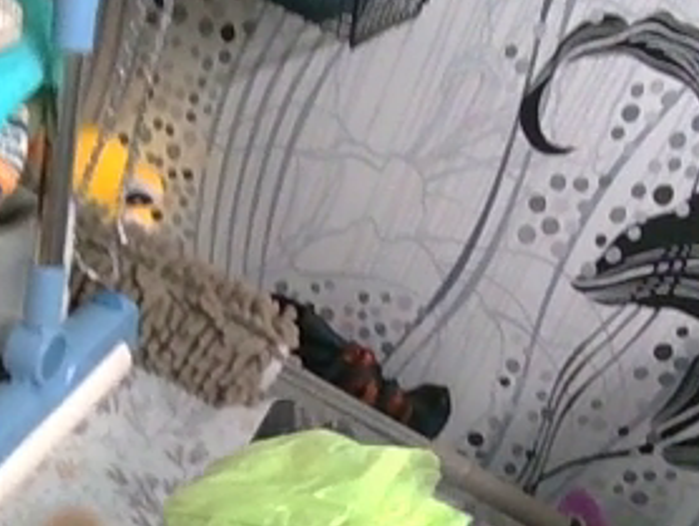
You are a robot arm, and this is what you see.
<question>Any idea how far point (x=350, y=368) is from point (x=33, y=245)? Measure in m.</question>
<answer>0.331 metres.</answer>
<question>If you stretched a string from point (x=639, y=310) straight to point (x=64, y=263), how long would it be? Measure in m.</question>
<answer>0.443 metres.</answer>
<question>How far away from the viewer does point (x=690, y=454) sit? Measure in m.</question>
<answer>0.803 metres.</answer>
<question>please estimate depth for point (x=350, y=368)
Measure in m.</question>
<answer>0.849 metres.</answer>
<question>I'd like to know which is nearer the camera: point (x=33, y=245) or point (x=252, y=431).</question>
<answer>Point (x=33, y=245).</answer>
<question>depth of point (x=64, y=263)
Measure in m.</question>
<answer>0.609 metres.</answer>
